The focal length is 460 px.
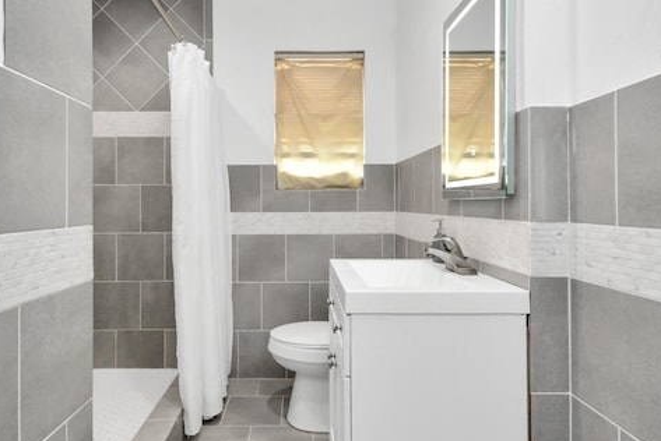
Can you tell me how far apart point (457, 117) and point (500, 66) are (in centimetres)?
37

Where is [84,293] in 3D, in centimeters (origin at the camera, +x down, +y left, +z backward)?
(17, 59, -106)

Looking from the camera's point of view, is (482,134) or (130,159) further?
(130,159)

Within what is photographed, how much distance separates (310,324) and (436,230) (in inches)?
36.7

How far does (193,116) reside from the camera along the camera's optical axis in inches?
84.7

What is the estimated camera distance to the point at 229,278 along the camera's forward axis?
269 centimetres

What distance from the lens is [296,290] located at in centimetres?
292

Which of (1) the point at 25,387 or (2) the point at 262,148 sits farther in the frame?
(2) the point at 262,148

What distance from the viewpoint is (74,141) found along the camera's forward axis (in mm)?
992

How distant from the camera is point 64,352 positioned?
0.96 m

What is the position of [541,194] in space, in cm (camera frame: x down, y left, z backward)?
(-7, -56, -128)

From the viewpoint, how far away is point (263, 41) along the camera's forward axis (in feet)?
9.30

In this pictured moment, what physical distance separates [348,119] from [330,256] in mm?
894

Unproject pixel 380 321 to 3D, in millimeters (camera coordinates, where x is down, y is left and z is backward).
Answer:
(271, -133, -1269)

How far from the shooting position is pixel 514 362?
129 centimetres

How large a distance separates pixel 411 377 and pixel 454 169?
2.74 feet

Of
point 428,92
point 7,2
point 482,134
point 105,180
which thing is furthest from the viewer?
point 105,180

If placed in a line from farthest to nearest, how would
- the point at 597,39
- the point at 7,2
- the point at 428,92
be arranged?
the point at 428,92 > the point at 597,39 > the point at 7,2

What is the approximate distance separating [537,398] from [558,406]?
6 cm

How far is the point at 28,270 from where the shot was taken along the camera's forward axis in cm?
83

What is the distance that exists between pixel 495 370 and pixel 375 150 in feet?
6.14

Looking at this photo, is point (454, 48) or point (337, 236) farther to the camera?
point (337, 236)

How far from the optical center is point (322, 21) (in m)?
2.86
